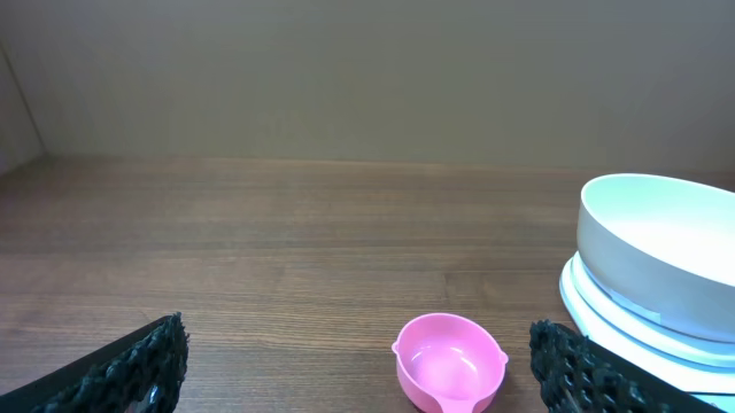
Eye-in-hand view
the spot at (496, 308) depth (millimetres): 340
the spot at (494, 130) vs the spot at (511, 216) closest: spot at (511, 216)
the spot at (295, 188) distance from viewpoint (millimetres): 530
lens-to-spot at (176, 30) distance (millimetres): 522
the spot at (593, 24) distance from viewpoint (millimetres): 518
point-to-point distance the spot at (295, 188)–the spot at (511, 216) (millimetres): 295
depth reading for the spot at (629, 145) (millimetres): 608
